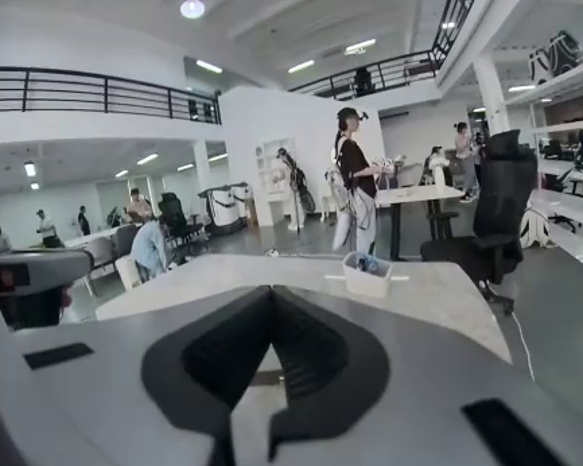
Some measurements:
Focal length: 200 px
Input: Distance of the small tub @ (x=368, y=279) from camera < 0.7 m? Write 1 for yes and 0 for no.
Output: 1
Input: distance camera the spot at (x=295, y=190)
Give it in m.
Output: 3.82 m
Input: I'm checking: the spot at (x=294, y=186) further than 3 m from the camera? Write 1 for yes and 0 for no.
Output: 1
